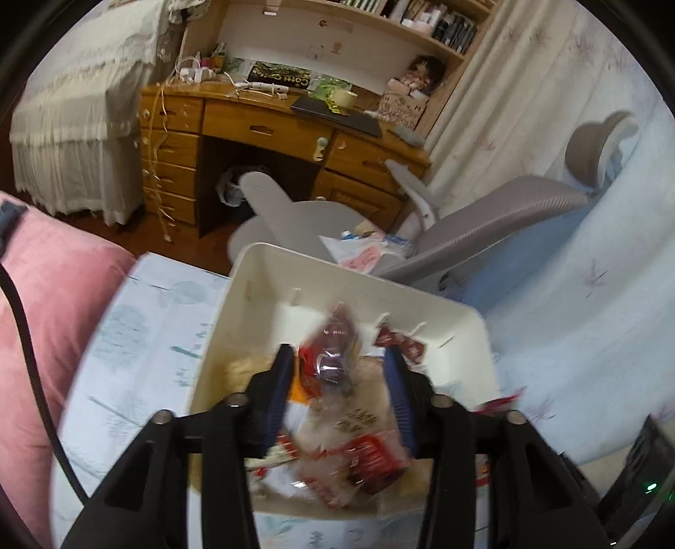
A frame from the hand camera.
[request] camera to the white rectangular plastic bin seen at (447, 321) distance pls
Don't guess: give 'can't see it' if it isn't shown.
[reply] ~13.5 in.
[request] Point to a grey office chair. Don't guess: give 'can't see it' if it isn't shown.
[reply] (485, 219)
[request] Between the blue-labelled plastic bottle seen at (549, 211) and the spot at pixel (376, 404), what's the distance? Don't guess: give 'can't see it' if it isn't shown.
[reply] can't see it
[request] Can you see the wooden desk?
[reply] Yes.
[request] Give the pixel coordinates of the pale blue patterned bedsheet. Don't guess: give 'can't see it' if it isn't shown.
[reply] (139, 338)
